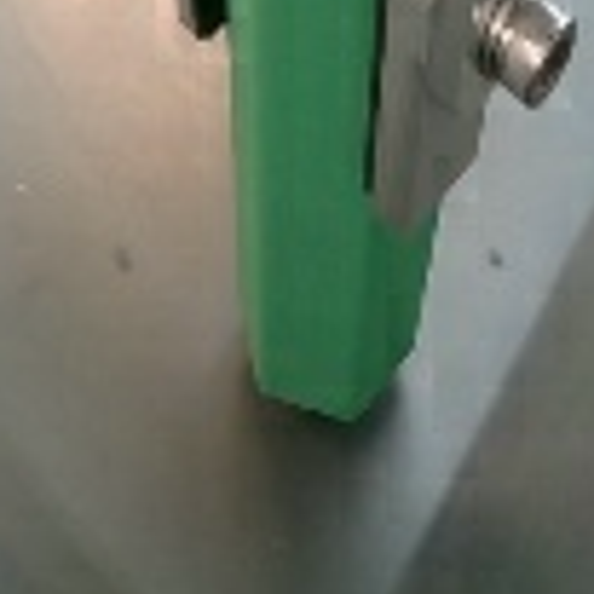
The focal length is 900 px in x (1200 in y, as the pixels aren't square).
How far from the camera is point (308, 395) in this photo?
188 mm

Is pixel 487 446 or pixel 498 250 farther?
pixel 498 250

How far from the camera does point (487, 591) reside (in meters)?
0.17

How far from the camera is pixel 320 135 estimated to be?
138 millimetres

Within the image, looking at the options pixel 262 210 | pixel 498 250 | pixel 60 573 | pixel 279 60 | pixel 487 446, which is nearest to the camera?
pixel 279 60

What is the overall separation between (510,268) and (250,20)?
116 millimetres

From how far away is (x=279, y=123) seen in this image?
138 millimetres

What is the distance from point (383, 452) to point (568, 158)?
0.273 ft

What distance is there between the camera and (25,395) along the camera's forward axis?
0.673 feet

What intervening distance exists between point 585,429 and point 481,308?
0.05 metres

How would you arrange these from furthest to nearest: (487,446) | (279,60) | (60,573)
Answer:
(487,446)
(60,573)
(279,60)

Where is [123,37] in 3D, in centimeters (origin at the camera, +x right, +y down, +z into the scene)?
(-4.9, -5.5, 25.0)

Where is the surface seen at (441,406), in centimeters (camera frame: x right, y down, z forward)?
(3.3, 1.9, 20.8)

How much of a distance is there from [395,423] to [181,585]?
0.06 meters

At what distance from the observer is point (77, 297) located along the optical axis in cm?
21.6

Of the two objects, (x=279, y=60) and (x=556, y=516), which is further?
(x=556, y=516)

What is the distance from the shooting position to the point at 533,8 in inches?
4.36

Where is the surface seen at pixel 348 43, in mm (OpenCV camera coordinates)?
(7, -27, 124)

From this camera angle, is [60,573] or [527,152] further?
[527,152]

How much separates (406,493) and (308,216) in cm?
6.8

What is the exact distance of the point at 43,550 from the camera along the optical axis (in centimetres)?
17.5

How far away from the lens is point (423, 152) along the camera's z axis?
0.13 m

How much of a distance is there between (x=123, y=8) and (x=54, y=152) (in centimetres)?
4.2
